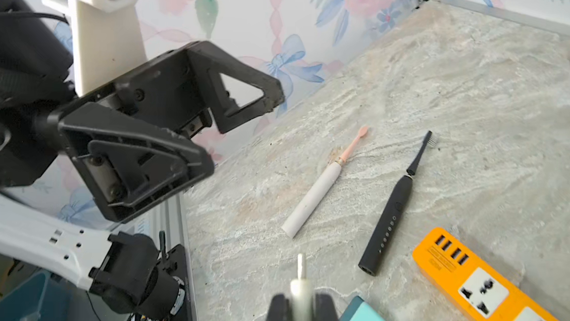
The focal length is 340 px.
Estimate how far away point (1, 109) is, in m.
0.243
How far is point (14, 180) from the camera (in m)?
0.271
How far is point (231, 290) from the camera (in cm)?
51.7
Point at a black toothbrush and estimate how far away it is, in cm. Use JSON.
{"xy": [369, 263], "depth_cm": 42.2}
